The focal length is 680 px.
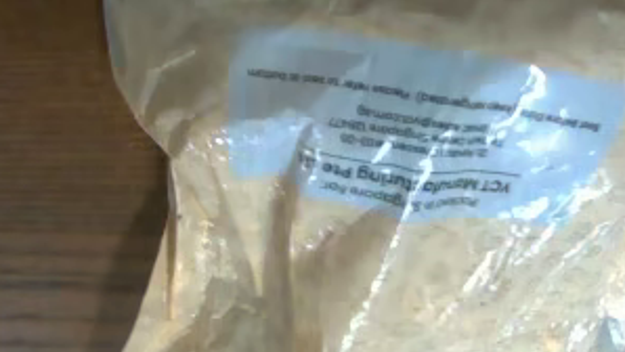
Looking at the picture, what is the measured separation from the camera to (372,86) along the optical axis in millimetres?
137

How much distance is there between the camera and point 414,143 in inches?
5.43

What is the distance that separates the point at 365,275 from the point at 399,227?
0.013 metres

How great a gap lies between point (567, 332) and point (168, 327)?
0.099m

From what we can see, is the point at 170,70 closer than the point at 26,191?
Yes

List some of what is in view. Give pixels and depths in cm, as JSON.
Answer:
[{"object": "pale blue label", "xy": [433, 143], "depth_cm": 13.7}, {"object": "beige crinkled plastic pouch", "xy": [500, 348], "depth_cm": 15.9}]

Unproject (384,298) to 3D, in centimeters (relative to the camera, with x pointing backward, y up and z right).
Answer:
(-14.7, -2.6, 1.6)

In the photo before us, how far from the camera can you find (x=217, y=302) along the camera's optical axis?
0.168 metres

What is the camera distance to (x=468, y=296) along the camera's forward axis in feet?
0.494

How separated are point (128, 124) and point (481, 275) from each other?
9.3 centimetres

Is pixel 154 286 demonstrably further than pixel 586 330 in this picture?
Yes

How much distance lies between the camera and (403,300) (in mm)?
148

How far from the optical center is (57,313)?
0.196 m

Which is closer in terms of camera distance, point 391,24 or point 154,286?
point 391,24

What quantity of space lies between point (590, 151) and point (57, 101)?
0.417 feet

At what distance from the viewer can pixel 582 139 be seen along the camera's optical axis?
135mm

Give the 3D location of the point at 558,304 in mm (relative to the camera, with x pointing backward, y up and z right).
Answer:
(-156, -30, 57)

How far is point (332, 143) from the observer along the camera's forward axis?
5.57 inches
